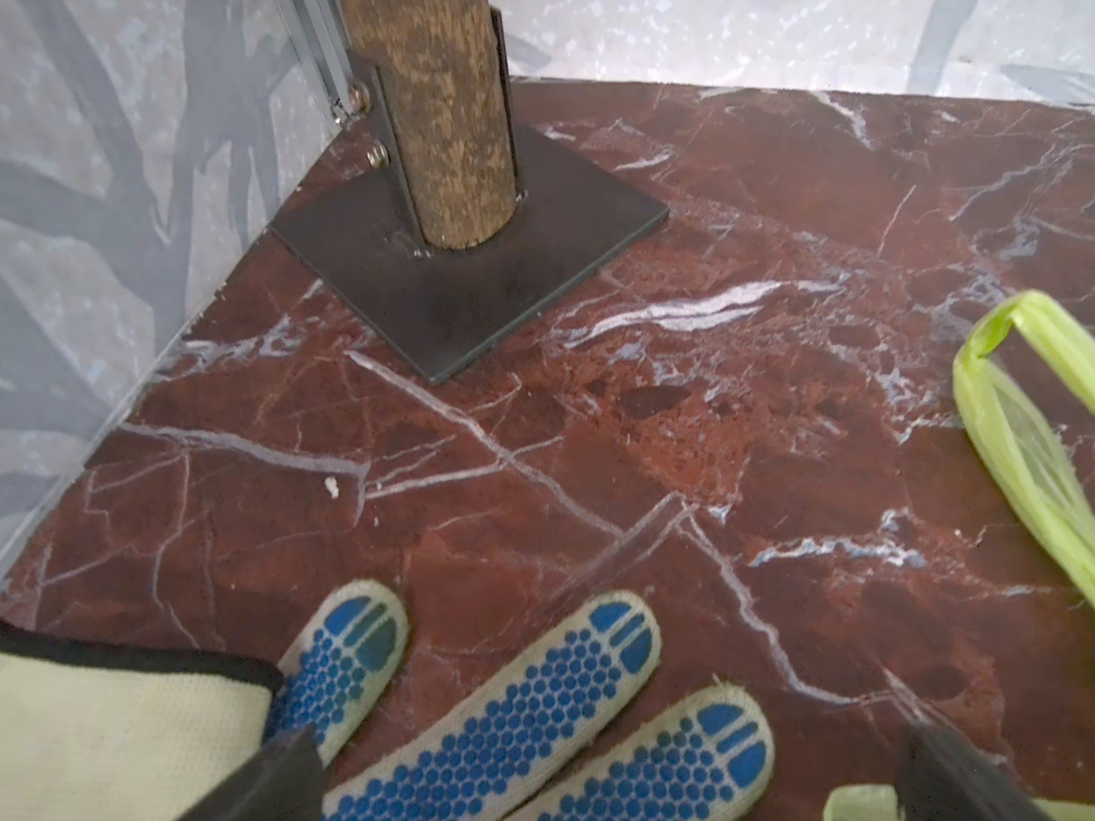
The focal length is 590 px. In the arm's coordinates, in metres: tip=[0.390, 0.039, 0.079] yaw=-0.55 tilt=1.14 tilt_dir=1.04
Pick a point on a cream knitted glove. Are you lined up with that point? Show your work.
Cream knitted glove: at (500, 801)
Where the gripper would land if lowered straight down: (618, 818)
Error right in the image ≈ -0.029 m
Error up in the image ≈ 0.003 m
Image right, in the arm's axes = (cos(yaw), sin(yaw)) = (cos(-0.55), sin(-0.55)) = (0.853, -0.523)
Image up, in the arm's axes = (-sin(yaw), cos(yaw)) = (0.523, 0.853)
Move = error right × image right + error up × image up = -0.029 × (0.853, -0.523) + 0.003 × (0.523, 0.853) = (-0.023, 0.018) m
New position = tip + move = (0.390, 0.039) + (-0.023, 0.018) = (0.367, 0.057) m
Distance to move = √((-0.023)² + 0.018²) = 0.029 m
Lined up (within 0.02 m)? 0.029 ≥ 0.02, so no
